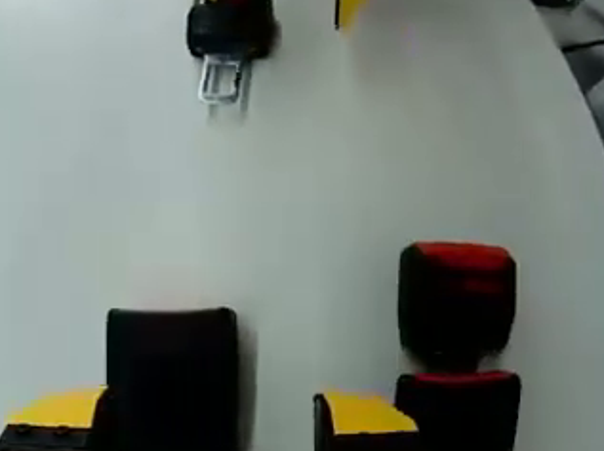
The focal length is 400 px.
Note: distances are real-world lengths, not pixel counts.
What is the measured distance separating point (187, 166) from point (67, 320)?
99mm

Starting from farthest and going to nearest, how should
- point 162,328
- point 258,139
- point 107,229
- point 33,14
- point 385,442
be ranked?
1. point 33,14
2. point 258,139
3. point 107,229
4. point 162,328
5. point 385,442

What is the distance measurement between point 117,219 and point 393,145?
147 millimetres

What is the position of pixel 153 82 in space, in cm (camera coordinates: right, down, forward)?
(-8.5, -8.5, 21.5)

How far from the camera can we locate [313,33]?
234 mm

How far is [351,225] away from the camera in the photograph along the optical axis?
19.1 centimetres

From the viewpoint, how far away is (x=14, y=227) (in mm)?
179

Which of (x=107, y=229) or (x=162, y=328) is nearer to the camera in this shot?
(x=162, y=328)

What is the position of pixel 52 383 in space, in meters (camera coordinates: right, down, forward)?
(-0.114, 0.079, 0.155)

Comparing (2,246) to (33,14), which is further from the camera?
(33,14)

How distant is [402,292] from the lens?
168mm

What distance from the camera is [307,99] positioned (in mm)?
215

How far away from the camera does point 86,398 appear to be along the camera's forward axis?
3.43 inches

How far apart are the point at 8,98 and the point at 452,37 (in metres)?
0.307

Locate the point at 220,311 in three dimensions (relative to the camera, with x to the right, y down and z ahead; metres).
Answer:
(-0.030, 0.032, 0.147)

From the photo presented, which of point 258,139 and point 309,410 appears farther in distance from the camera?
point 258,139

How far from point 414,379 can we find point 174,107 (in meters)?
0.182

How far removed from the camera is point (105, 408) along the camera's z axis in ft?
0.290

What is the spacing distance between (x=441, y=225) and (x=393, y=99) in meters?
0.076

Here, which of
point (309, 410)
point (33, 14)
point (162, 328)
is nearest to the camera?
point (162, 328)

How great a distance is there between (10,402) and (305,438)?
144 millimetres

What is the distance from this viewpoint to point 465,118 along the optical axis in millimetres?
217

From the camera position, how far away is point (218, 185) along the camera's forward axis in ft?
0.637
